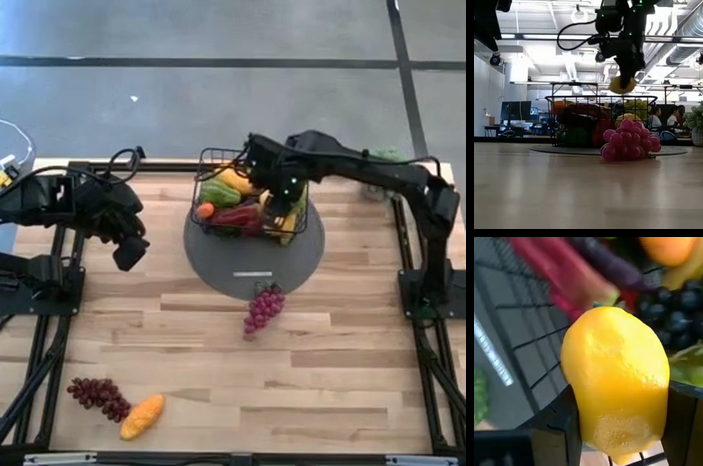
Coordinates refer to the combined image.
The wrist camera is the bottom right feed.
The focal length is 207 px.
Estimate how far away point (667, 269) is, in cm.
19.7
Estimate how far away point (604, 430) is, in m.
0.082
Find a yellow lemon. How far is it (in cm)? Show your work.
Location: (615, 377)
Edges: (575, 395), (669, 369)
Size in pixels = sqrt((669 - 575)^2 + (395 - 369)^2) = 98 px
Real size ≈ 4.1 cm
Depth = focal length * real size / size in pixels = 207 * 4.1 / 98 = 8.7 cm
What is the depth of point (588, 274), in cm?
14.6
